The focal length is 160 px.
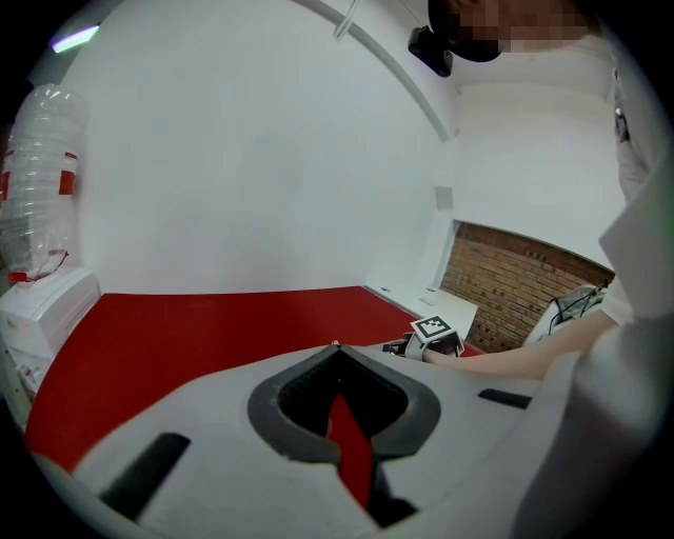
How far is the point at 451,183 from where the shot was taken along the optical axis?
3.753 ft

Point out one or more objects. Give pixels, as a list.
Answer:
- brick [517,279]

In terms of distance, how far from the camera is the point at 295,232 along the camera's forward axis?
1.997 feet

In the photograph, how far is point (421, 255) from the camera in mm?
1415

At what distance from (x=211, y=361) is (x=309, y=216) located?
1.879ft

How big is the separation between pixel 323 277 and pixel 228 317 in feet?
1.51

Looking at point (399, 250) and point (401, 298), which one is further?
point (399, 250)

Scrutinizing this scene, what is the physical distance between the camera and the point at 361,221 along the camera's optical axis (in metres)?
0.81

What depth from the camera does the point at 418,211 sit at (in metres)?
1.15

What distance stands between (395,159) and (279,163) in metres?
0.71

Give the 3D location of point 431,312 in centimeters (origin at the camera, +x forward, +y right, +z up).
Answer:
(80.4, 52.7, -24.0)

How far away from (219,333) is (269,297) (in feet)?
0.83

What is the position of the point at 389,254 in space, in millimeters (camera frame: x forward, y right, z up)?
(1063, 356, 106)

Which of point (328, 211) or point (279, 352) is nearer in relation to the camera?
point (279, 352)

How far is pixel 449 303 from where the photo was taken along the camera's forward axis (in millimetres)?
1011

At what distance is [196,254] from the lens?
0.41 meters

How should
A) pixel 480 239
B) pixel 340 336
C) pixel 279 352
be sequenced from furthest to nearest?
pixel 480 239 → pixel 340 336 → pixel 279 352

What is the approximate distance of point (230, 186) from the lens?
41.4 cm
